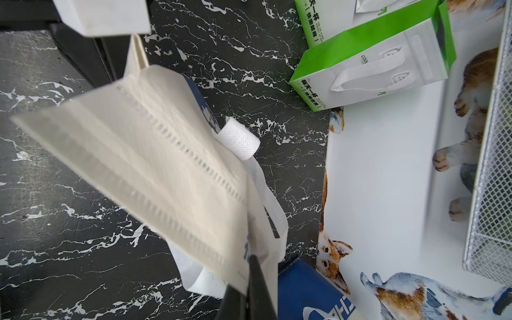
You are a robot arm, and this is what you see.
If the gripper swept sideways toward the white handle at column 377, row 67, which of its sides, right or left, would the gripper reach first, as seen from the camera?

left

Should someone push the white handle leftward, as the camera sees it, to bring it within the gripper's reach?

yes

